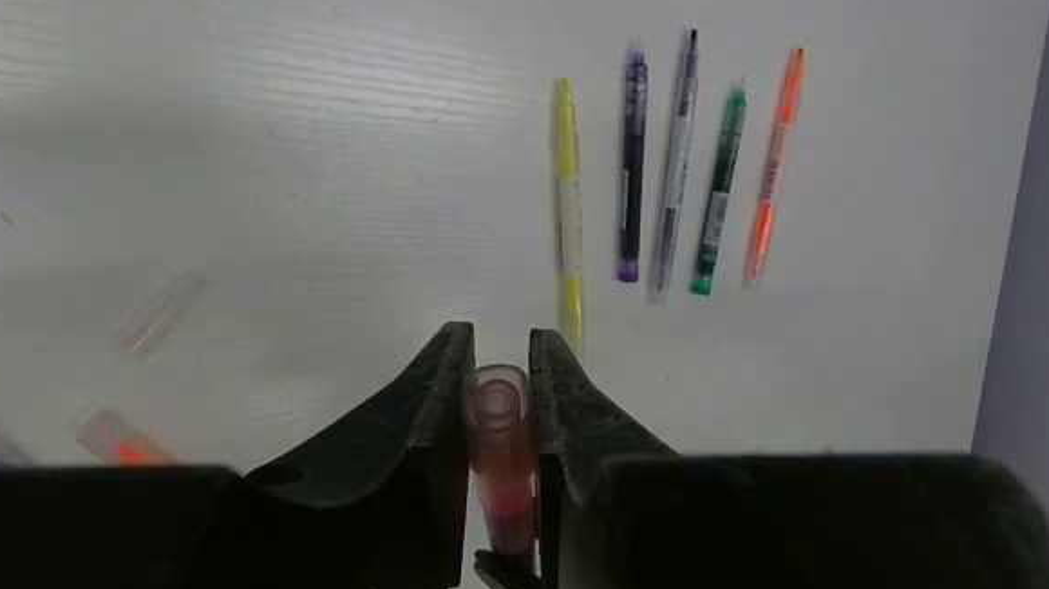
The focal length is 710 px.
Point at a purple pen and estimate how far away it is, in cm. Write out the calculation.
Pixel: (639, 71)
Opposite edges: (627, 282), (638, 51)
Size in the image = √((638 - 627)² + (282 - 51)²) = 231 px
Real size ≈ 11.5 cm
Depth = focal length · real size / size in the image = 710 · 11.5 / 231 = 35.3 cm
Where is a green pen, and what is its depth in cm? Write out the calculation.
Pixel: (735, 107)
Opposite edges: (700, 293), (740, 81)
Size in the image = √((740 - 700)² + (293 - 81)²) = 216 px
Real size ≈ 11.9 cm
Depth = focal length · real size / size in the image = 710 · 11.9 / 216 = 39.1 cm
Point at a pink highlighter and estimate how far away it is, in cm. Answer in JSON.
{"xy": [498, 423], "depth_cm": 12.8}
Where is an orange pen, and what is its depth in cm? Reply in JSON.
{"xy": [791, 89], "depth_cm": 41.4}
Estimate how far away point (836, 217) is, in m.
0.463
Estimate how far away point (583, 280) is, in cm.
35.5
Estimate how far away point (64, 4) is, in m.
0.220
